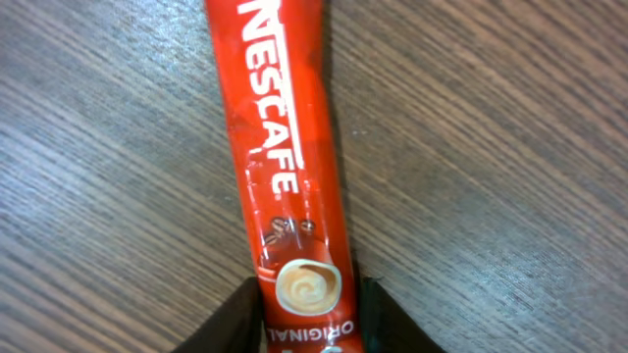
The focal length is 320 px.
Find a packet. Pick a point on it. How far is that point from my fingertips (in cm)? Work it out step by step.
Where the fingertips would meet: at (310, 293), depth ≈ 9.5 cm
Packet: at (267, 30), depth ≈ 7.5 cm
Forward = object depth - fingertip depth = 7.5 - 9.5 = -2.0 cm
Right of the fingertips ≈ -1.0 cm
Down from the fingertips ≈ -6.9 cm
Distance = √(forward² + right² + down²) = √((-2.0)² + (-1.0)² + (-6.9)²) = 7.3 cm
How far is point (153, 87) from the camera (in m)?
0.089
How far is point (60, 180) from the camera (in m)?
0.093
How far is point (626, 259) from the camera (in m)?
0.094
